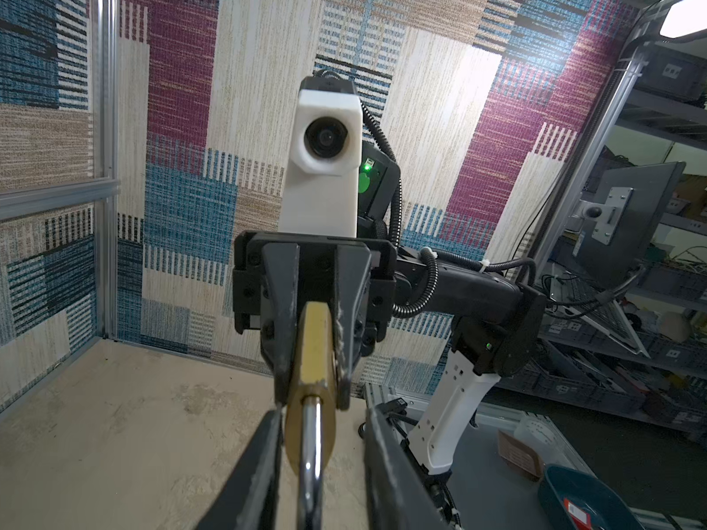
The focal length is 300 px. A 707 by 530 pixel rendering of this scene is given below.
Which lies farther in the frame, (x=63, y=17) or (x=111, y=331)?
(x=111, y=331)

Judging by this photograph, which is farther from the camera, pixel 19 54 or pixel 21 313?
pixel 21 313

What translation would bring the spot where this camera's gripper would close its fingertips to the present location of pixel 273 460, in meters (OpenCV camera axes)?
(-0.010, 0.000, -0.018)

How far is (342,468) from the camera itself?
623mm

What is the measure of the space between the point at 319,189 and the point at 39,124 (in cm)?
62.2

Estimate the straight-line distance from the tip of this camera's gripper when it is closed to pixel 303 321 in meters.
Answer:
0.036

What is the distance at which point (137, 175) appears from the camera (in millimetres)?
630

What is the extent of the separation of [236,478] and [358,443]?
0.707m

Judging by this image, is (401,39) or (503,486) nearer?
(401,39)

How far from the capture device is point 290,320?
0.122 metres

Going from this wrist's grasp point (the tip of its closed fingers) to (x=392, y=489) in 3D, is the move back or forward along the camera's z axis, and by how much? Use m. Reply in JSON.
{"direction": "back", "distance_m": 0.029}

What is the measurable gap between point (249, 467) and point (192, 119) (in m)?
0.708

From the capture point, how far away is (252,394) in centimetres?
70.6

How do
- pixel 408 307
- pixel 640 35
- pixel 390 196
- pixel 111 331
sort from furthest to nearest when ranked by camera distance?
pixel 111 331 > pixel 640 35 > pixel 408 307 > pixel 390 196

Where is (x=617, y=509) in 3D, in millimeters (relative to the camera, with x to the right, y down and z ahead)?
(544, 475, 698)

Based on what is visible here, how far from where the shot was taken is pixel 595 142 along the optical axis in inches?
26.38

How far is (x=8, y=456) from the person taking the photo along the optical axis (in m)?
0.436

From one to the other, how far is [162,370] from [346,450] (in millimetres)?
465

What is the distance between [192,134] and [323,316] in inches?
26.11

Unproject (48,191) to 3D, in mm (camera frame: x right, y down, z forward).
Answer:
(-513, -116, 445)

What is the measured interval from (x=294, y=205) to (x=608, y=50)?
2.634 ft

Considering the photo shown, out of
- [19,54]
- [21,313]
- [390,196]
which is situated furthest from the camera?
[21,313]

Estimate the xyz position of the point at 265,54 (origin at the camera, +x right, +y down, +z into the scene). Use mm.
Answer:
(-177, -396, 570)

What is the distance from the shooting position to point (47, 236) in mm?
526

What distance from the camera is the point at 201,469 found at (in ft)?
1.723

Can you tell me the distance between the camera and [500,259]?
77.5 cm

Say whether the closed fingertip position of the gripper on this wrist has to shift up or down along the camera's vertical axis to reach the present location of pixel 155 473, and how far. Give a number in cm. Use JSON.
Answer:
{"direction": "down", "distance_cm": 29.2}
